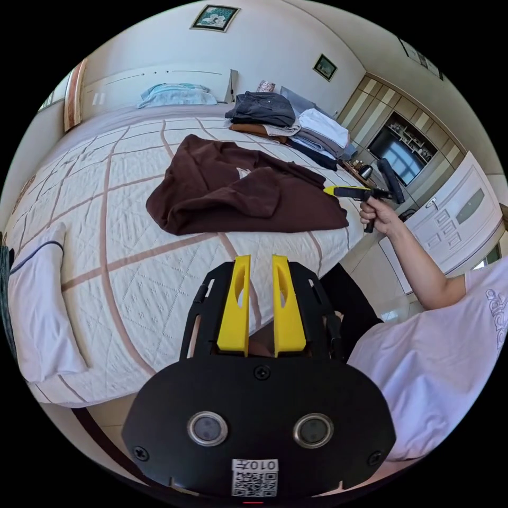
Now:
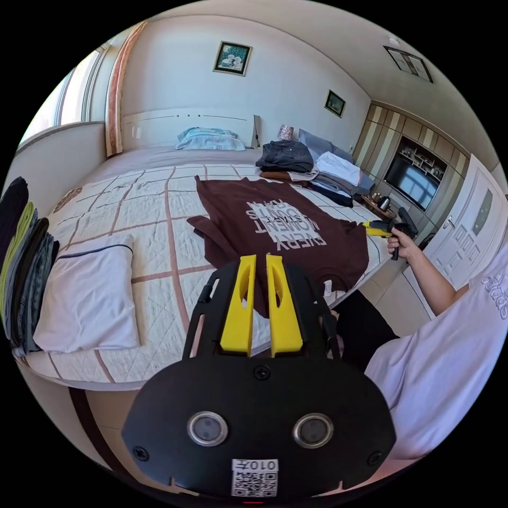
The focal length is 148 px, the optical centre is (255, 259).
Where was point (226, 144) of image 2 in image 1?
[195, 99]
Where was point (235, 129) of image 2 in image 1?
[208, 84]
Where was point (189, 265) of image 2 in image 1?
[121, 255]
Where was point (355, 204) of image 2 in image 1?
[339, 168]
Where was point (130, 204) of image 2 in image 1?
[71, 181]
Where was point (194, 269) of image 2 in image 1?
[127, 261]
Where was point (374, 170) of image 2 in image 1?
[358, 138]
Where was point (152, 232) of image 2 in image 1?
[85, 213]
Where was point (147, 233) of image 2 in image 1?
[80, 216]
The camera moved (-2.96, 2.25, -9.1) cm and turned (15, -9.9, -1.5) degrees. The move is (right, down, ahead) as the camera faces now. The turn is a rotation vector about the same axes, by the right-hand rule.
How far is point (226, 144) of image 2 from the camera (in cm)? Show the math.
Match in image 1: (195, 99)
Lens distortion: too large to triangulate
Depth by eye ≈ 138.7 cm
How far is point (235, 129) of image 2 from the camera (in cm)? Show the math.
Match in image 1: (208, 84)
Lens distortion: too large to triangulate
Depth by eye ≈ 160.5 cm
